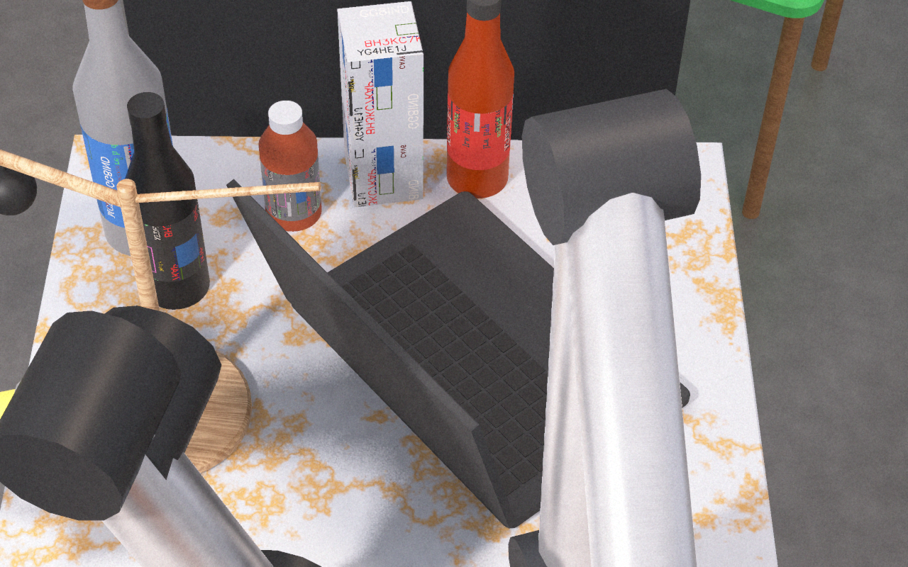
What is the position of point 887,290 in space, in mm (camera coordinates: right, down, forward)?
(679, 11, 2681)

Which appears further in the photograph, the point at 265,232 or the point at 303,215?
the point at 303,215

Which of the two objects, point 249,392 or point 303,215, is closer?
point 249,392

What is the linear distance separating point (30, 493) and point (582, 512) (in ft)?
1.189

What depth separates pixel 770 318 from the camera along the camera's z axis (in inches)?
104.00

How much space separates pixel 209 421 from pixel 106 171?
0.792 feet

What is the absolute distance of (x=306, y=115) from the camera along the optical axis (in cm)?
214.0

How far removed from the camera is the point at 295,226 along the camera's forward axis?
1608 millimetres

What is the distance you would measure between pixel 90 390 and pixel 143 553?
5.48 inches

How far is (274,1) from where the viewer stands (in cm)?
199.4

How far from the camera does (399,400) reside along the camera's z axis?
1416mm

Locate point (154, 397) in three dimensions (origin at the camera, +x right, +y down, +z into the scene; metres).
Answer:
(-0.184, 0.071, 1.054)

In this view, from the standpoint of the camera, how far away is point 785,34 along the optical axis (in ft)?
8.083

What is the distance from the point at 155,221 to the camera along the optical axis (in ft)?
4.783

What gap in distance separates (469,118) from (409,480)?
0.342 meters

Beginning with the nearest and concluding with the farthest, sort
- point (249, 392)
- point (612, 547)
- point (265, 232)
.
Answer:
point (612, 547), point (265, 232), point (249, 392)

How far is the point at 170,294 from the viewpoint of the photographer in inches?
60.43
